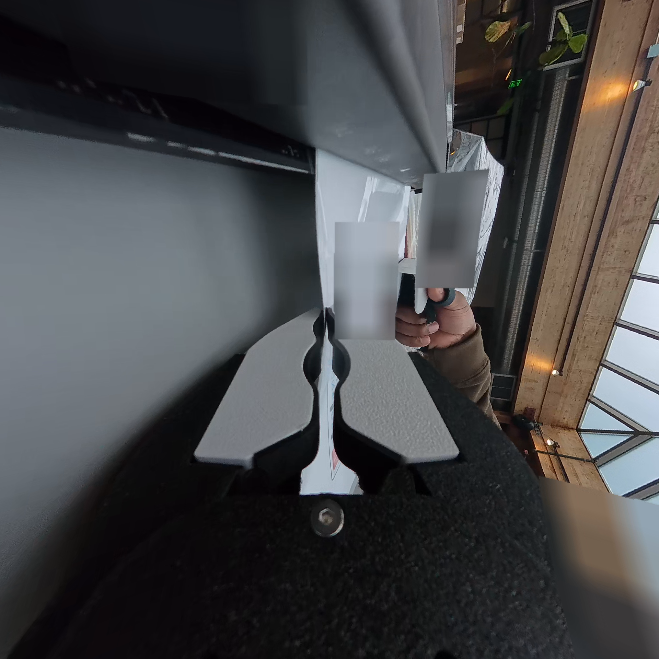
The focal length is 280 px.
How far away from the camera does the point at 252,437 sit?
0.068 m

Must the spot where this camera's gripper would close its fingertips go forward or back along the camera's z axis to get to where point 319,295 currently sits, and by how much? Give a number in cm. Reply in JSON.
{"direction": "forward", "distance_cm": 2.4}

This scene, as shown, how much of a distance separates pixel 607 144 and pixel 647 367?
3.624 metres

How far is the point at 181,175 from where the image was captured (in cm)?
7.8

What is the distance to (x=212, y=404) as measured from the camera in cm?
7.7

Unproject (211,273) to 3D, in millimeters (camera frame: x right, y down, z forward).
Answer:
(-39, -18, 90)

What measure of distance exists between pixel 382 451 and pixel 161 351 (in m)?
0.064

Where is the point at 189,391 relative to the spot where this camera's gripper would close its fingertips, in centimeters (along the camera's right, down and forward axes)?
(-4.2, 2.9, -5.9)

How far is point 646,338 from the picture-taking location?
180.18 inches

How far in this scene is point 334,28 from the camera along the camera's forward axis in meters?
0.036

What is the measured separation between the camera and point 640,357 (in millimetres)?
4707

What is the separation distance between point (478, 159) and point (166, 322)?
44.0 cm

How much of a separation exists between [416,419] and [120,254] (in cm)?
8.3

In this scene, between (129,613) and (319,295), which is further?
(319,295)

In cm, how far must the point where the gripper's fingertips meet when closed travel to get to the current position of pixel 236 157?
8.2

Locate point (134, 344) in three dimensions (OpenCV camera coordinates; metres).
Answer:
(-0.049, 0.004, 0.069)

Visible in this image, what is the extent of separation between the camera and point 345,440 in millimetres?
71

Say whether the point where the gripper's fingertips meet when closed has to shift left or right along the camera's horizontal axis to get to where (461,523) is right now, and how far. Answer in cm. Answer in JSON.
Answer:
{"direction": "right", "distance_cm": 2.4}

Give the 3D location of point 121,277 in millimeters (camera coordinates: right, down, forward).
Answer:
(-49, -12, 66)

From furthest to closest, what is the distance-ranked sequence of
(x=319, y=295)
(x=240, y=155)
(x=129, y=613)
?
(x=319, y=295) > (x=240, y=155) > (x=129, y=613)

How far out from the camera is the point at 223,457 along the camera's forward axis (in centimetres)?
6.4

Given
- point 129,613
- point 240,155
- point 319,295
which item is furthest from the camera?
point 319,295

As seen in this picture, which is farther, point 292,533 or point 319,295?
point 319,295

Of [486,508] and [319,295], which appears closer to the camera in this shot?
[486,508]

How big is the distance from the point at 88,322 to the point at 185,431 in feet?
0.108

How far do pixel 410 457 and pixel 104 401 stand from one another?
0.236 feet

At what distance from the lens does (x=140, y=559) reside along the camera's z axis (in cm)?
4.5
